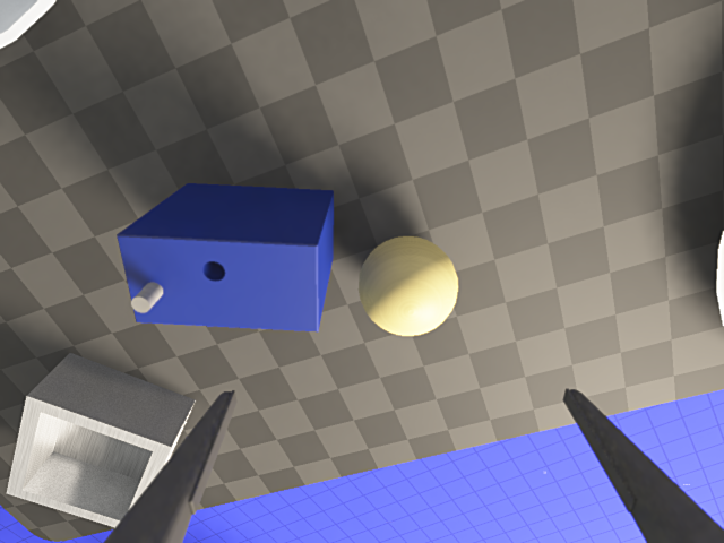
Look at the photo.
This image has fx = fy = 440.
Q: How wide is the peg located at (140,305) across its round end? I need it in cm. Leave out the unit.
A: 0.6
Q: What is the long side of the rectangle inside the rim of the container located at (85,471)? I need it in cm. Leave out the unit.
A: 6.5
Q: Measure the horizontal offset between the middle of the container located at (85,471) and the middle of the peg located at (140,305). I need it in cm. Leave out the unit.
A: 14.8
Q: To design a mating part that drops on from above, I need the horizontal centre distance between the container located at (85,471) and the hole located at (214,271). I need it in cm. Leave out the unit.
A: 16.6
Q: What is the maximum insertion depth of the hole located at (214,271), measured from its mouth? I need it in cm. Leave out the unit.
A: 1.0
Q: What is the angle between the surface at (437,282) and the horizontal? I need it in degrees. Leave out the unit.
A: 43
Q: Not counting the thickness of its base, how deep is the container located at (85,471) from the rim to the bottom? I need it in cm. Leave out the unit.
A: 2.6
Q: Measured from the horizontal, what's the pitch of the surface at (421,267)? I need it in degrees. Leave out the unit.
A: 50
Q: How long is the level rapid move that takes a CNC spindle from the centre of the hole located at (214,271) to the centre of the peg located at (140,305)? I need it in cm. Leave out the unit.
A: 2.3
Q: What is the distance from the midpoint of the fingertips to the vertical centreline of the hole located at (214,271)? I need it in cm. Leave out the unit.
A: 6.8
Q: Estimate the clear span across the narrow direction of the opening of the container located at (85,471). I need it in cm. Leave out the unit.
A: 5.6
